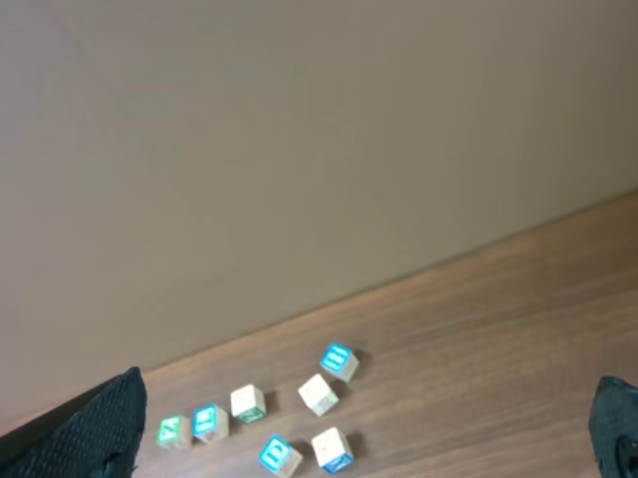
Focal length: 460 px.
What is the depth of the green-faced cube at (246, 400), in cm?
54.7
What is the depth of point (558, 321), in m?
0.524
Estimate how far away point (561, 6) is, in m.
0.427
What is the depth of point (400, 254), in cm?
61.2
